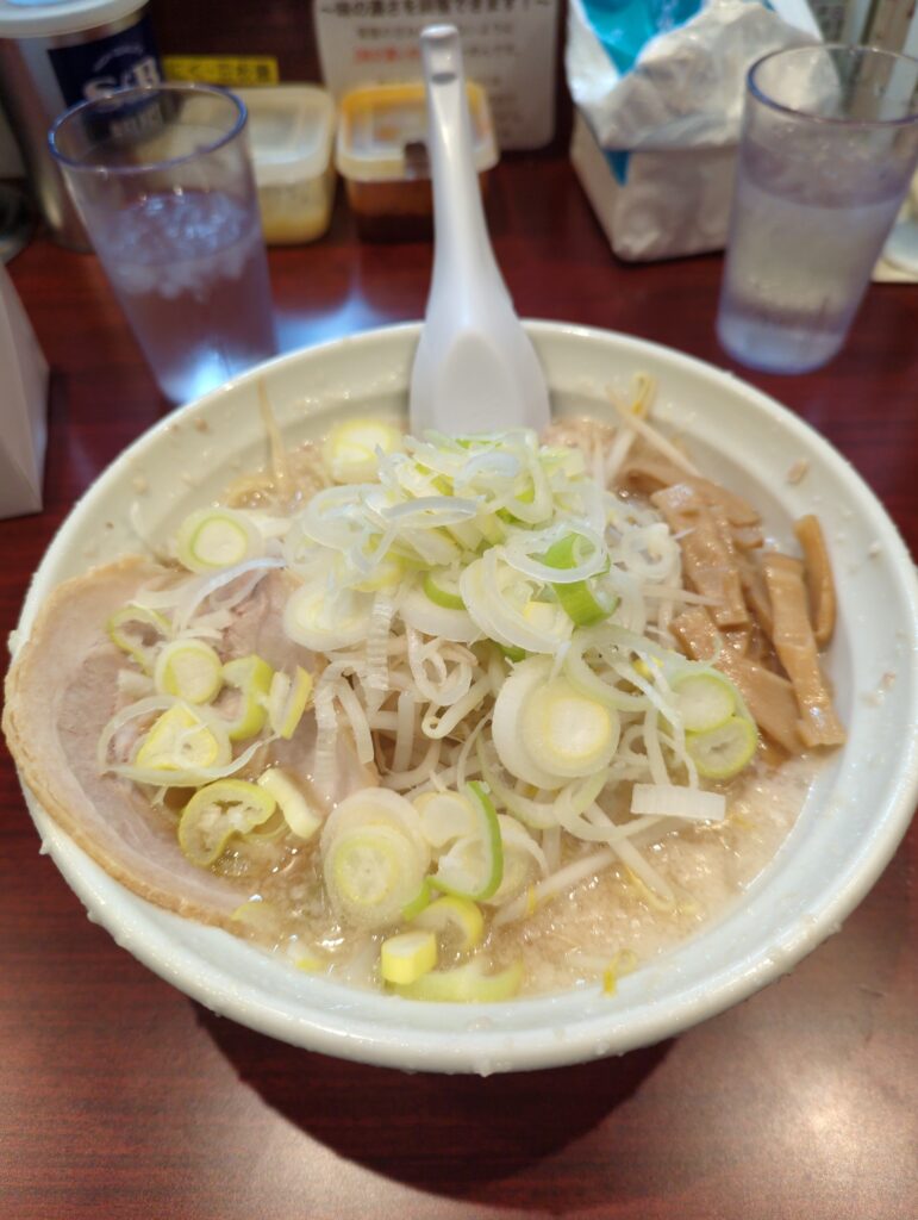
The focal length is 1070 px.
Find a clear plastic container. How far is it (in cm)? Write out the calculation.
Position in the image: (399, 156)
Endpoints: (357, 226), (468, 82)
Apparent span = √((468 − 357)² + (226 − 82)²) = 182 px
Physical span ≈ 8.1 cm
Depth = focal length × physical span ÷ apparent span = 1070 × 8.1 ÷ 182 = 47.6 cm
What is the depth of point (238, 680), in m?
0.29
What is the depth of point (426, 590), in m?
0.28
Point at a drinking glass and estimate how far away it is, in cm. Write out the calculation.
Position in the image: (173, 225)
Endpoints: (132, 89), (222, 383)
Apparent span = √((222 − 132)² + (383 − 89)²) = 307 px
Physical span ≈ 11.1 cm
Depth = focal length × physical span ÷ apparent span = 1070 × 11.1 ÷ 307 = 38.7 cm
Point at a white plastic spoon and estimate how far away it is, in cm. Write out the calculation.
Position in the image: (464, 282)
Endpoints: (436, 26), (482, 428)
Apparent span = √((482 − 436)² + (428 − 26)²) = 405 px
Physical span ≈ 13.3 cm
Depth = focal length × physical span ÷ apparent span = 1070 × 13.3 ÷ 405 = 35.1 cm
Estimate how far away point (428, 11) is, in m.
0.47
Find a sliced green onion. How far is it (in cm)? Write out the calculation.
Position in the image: (466, 984)
Endpoints: (393, 989), (522, 979)
Apparent span = √((522 − 393)² + (989 − 979)²) = 129 px
Physical span ≈ 3.1 cm
Depth = focal length × physical span ÷ apparent span = 1070 × 3.1 ÷ 129 = 25.7 cm
